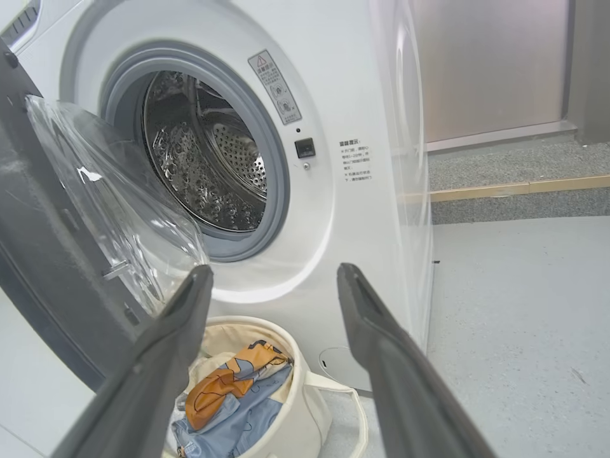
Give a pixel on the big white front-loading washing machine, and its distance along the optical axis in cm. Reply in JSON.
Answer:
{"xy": [373, 229], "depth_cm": 39.4}

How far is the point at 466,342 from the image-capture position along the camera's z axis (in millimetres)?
675

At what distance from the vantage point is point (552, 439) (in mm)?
489

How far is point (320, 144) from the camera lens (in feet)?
1.247

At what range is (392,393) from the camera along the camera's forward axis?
6.8 centimetres

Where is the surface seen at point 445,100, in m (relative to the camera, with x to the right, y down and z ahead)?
(0.494, -0.455, 1.140)

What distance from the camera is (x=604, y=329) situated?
63.2cm

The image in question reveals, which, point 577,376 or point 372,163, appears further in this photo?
point 577,376

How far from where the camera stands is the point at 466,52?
1.050m

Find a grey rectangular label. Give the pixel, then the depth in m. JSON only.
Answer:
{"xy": [274, 85], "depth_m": 0.359}

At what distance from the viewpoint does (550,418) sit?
0.517m

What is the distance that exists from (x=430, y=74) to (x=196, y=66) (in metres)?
0.977

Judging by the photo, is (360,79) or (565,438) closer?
(360,79)

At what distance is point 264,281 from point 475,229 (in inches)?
29.21

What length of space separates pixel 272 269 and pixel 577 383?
56.2cm

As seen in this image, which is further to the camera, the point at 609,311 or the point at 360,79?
the point at 609,311

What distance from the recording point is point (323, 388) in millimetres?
443

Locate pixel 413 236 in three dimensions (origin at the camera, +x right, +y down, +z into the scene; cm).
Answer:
(16.3, 1.2, 48.7)

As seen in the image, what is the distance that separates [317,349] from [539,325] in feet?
1.555
